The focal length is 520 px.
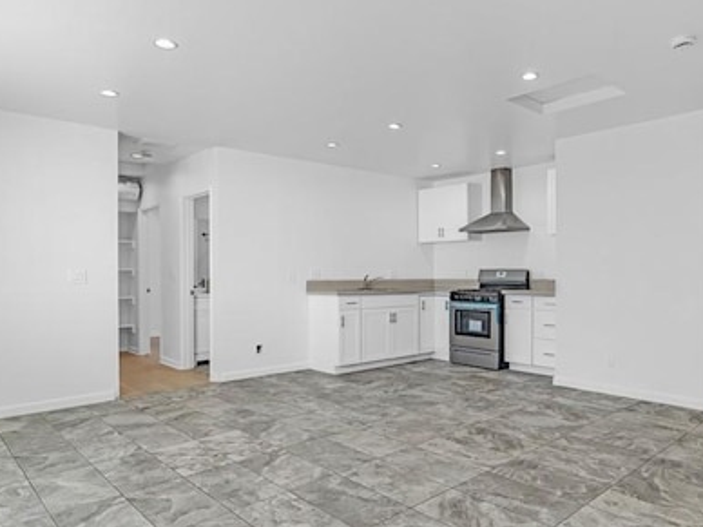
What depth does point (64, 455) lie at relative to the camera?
3.61m

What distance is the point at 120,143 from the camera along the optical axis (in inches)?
233

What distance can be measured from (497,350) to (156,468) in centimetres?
380

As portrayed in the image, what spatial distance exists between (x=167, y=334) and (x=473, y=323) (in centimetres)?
383

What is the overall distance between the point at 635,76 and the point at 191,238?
16.7 ft

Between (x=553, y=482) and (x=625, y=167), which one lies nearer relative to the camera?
(x=553, y=482)

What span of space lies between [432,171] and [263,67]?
369cm

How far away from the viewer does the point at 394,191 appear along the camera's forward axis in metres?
7.13

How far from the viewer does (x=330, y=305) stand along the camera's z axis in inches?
233

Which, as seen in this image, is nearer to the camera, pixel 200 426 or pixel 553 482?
pixel 553 482

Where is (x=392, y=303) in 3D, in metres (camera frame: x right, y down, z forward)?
(0.53, 0.49, 6.27)

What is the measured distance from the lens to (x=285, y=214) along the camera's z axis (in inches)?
243

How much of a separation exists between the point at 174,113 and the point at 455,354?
402cm

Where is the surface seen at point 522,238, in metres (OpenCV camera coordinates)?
(2.20, -0.32, 6.32)

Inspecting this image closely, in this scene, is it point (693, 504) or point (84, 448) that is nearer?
point (693, 504)

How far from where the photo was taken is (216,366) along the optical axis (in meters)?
5.67

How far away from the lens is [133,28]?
3.01m

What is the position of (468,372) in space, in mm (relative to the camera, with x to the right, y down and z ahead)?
(1369, 1257, 5787)

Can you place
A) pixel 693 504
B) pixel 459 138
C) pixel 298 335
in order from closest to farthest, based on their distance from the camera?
1. pixel 693 504
2. pixel 459 138
3. pixel 298 335

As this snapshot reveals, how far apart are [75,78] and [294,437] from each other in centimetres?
283

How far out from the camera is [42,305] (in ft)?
15.8

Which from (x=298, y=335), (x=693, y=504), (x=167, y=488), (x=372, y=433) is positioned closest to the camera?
(x=693, y=504)

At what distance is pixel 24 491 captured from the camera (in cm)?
305
